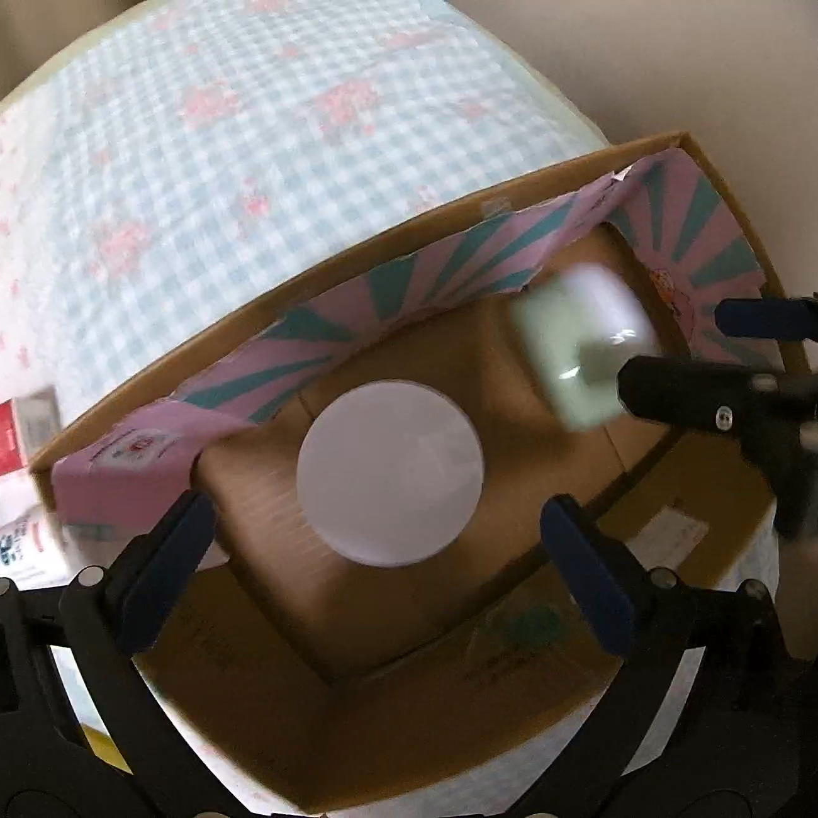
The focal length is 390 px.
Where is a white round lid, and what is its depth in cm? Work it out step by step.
Position in the image: (391, 461)
Edge pixels: (323, 540), (457, 407)
Size in pixels = sqrt((457 - 323)^2 + (540 - 407)^2) = 189 px
True size ≈ 7.0 cm
Distance from the camera = focal length * true size / size in pixels = 390 * 7.0 / 189 = 14.4 cm
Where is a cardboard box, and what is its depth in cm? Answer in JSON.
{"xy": [345, 683], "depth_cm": 16.8}
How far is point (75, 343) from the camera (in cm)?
18.6
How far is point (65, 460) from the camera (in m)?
0.095
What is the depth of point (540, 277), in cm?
19.9
